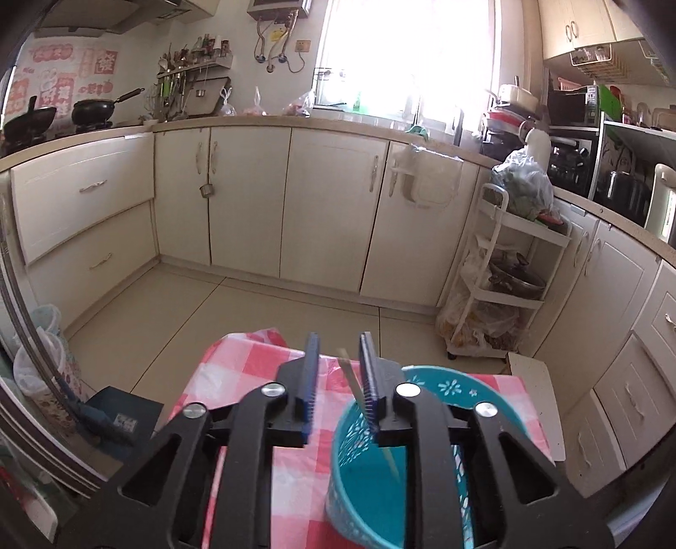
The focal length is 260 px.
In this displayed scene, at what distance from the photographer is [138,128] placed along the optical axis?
78.1 cm

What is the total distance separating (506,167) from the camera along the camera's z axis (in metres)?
0.683

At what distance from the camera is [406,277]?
3.618 feet

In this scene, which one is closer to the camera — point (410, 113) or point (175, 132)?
point (175, 132)

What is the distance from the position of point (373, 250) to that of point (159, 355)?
37.30 inches

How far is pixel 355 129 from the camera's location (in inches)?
33.64

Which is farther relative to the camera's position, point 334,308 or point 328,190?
point 334,308

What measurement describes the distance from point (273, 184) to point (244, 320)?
57.2cm

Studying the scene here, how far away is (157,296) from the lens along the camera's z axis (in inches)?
40.51

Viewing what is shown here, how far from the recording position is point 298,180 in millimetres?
968

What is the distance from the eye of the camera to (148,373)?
683 millimetres

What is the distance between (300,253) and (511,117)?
122.4 centimetres

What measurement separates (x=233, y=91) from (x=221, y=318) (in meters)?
1.341

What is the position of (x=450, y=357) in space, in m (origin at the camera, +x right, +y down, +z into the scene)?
(0.473, 0.343, 0.964)

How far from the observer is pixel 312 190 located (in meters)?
0.981

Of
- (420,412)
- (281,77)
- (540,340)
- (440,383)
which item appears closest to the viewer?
(420,412)

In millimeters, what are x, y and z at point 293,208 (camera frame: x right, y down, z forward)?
(-175, -267, 1025)
